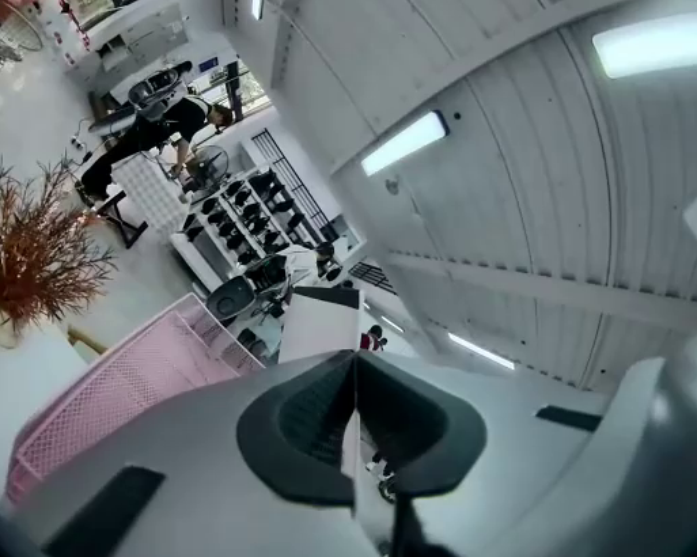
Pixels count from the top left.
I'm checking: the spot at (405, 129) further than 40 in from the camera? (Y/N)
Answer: Y.
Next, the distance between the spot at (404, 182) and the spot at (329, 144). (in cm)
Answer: 152 cm
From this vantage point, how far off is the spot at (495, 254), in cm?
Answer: Somewhere near 189 cm.
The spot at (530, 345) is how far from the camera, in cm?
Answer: Depth: 226 cm.
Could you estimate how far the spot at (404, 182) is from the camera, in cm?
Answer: About 225 cm from the camera.
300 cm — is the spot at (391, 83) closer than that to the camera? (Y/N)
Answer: Y.
